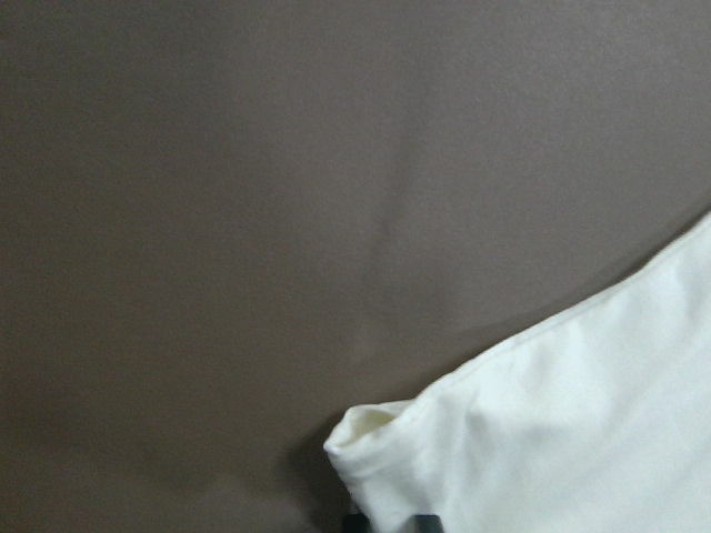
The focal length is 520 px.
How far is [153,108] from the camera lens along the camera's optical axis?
0.474 ft

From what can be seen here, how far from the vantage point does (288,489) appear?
0.506 feet

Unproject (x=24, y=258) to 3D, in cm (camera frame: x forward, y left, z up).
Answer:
(14.1, 9.0, 0.3)

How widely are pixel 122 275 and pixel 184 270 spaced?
1.7cm

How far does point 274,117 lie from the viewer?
0.491ft

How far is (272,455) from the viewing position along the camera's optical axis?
153 millimetres

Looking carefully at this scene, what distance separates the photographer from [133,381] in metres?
0.146

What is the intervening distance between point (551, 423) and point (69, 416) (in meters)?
0.144

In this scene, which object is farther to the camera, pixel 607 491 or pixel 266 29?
pixel 607 491

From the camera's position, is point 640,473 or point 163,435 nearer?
point 163,435

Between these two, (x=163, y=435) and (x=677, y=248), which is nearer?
(x=163, y=435)

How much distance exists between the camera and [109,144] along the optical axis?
5.63 inches

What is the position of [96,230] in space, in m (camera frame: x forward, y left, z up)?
(0.143, 0.072, 0.011)

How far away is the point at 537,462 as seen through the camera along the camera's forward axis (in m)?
0.167

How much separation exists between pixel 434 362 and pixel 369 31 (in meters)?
0.101

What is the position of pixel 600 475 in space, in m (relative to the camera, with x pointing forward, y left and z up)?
(0.171, -0.081, -0.069)

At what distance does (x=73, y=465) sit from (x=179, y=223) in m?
0.074

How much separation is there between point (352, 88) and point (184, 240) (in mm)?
66

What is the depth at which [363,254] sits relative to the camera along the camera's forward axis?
0.510 ft

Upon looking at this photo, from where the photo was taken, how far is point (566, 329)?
165 millimetres
